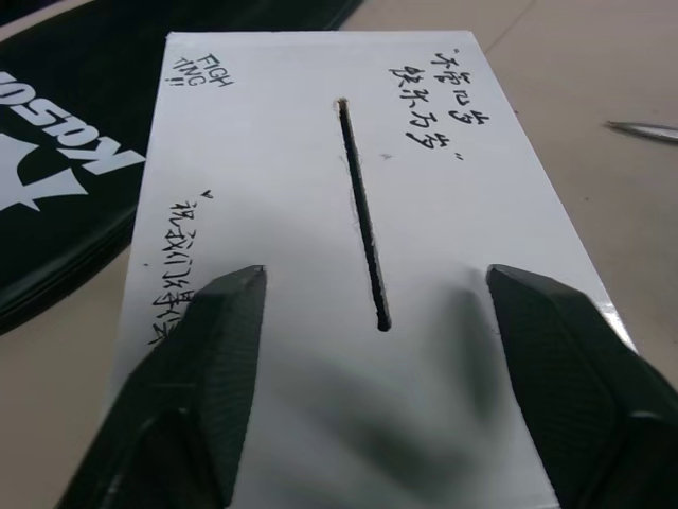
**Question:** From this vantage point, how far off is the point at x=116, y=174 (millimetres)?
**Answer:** 261 millimetres

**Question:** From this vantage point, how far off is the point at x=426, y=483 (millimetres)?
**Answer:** 85 millimetres

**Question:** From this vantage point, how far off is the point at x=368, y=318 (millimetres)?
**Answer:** 104 millimetres

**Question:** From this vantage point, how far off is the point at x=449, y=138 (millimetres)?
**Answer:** 142 millimetres

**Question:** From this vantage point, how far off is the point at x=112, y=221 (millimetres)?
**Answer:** 249 millimetres

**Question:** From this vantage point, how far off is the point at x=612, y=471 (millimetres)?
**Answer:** 61 millimetres

